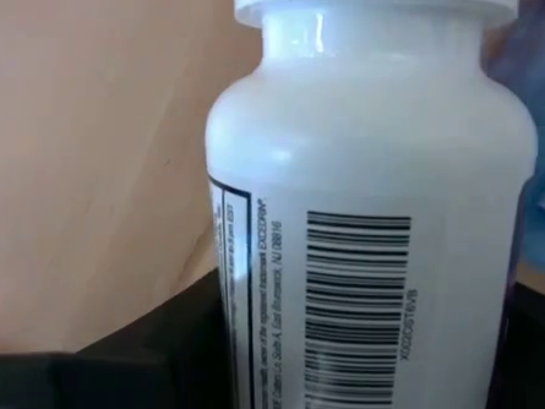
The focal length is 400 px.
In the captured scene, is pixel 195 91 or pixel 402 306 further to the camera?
pixel 195 91

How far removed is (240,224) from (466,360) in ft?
0.147

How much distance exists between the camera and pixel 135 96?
14.2 centimetres

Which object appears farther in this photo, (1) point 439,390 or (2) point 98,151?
(2) point 98,151

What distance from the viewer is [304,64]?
0.061m

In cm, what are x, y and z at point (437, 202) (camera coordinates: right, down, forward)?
(2.4, 0.0, 5.4)

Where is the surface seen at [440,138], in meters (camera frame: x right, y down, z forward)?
(0.024, -0.009, 0.054)

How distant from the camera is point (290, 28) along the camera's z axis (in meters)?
0.062

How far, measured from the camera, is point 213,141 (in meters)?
0.067

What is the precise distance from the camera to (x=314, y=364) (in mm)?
65

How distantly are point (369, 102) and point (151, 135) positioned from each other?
10.6 cm

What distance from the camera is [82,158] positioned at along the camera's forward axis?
15.1cm

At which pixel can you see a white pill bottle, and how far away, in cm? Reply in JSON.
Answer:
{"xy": [372, 200], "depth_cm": 5.5}

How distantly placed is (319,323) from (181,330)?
0.023 meters

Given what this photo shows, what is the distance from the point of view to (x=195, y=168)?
14.8 cm

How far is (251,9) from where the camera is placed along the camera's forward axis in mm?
66

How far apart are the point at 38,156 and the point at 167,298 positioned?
71mm

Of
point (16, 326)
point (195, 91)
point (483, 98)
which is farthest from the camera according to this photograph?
point (16, 326)
